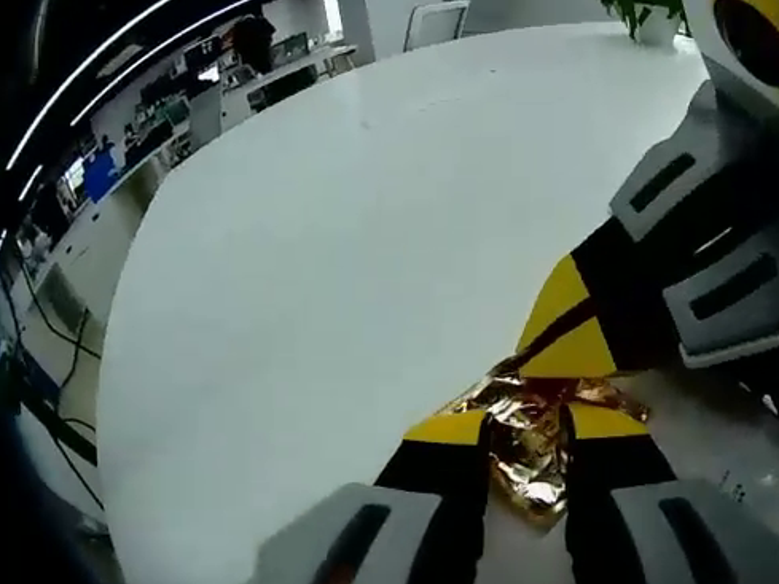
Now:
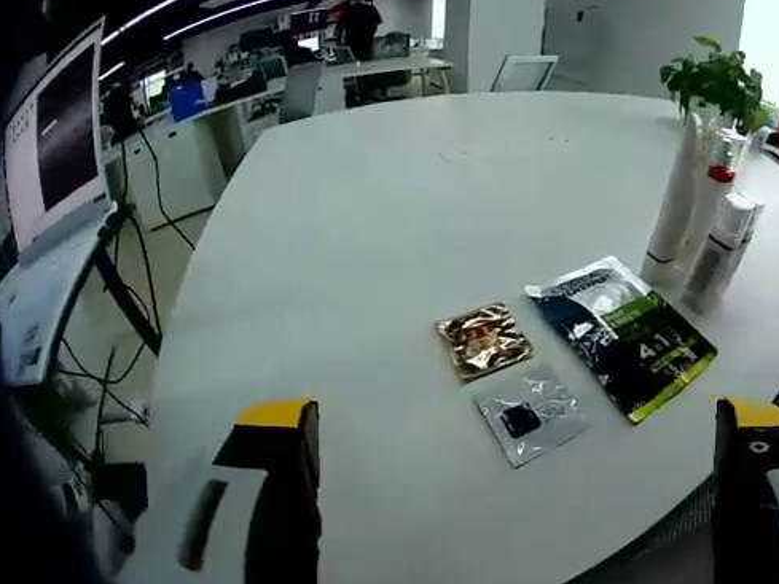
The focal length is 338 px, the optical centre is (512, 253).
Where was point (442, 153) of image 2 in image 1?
[362, 121]
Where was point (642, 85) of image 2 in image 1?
[562, 16]
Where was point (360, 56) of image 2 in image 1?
[261, 69]
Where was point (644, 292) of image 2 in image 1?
hidden
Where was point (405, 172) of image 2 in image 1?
[318, 159]
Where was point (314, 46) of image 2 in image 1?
[215, 77]
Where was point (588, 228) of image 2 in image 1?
[607, 159]
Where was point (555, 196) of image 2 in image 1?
[536, 129]
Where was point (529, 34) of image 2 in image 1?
out of view
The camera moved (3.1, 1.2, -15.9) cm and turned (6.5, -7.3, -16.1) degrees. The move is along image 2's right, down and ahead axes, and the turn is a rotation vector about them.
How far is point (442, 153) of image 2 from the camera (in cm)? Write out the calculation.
Match in image 1: (362, 121)
Lens distortion: too large to triangulate
Estimated depth ~ 59.8 cm
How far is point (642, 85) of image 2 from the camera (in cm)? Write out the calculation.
Match in image 1: (562, 16)
Lens distortion: too large to triangulate
Estimated depth ~ 260.2 cm
